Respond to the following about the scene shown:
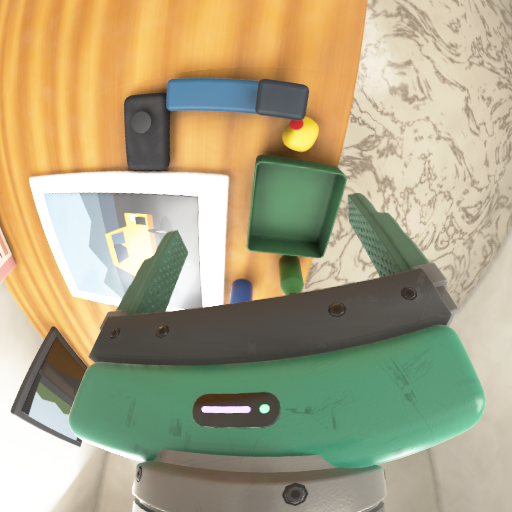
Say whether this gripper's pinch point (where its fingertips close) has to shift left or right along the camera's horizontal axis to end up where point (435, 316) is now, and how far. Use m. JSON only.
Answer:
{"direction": "right", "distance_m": 0.040}

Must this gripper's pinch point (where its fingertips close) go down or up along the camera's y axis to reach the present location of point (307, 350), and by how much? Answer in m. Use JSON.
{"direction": "down", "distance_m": 0.042}

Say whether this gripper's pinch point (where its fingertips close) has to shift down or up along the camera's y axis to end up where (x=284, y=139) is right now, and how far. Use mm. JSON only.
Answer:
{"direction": "up", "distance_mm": 151}

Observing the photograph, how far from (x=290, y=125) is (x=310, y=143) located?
0.041 metres

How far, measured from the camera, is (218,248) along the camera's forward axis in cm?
45.9

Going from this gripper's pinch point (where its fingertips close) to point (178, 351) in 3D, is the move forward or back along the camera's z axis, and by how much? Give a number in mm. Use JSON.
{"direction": "back", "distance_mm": 92}

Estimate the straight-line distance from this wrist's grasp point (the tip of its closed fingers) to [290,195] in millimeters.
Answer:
268

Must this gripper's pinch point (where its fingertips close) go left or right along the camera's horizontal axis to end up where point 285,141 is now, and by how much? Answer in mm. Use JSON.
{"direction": "right", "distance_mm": 39}

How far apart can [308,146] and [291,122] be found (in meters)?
0.044

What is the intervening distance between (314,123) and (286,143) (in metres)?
0.053

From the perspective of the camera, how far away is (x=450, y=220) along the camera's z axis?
121.8cm

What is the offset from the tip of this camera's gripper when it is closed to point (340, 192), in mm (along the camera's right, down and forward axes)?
(128, -79, 201)

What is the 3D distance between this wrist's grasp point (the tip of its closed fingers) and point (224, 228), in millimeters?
290

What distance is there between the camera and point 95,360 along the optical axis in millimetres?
63

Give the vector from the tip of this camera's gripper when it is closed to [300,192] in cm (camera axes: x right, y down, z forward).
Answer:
(7.2, -8.8, 24.4)

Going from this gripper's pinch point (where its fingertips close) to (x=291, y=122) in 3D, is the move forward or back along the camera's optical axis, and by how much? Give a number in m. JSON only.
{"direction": "forward", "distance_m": 0.144}

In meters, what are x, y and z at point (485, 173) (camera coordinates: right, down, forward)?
(1.492, -0.536, 0.986)

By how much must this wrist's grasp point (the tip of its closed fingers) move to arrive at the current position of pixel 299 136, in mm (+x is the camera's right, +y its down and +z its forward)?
(57, -148, 155)

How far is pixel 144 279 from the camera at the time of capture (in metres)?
0.115

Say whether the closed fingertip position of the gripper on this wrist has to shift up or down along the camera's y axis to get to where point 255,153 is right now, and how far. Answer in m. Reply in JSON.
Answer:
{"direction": "up", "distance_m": 0.144}
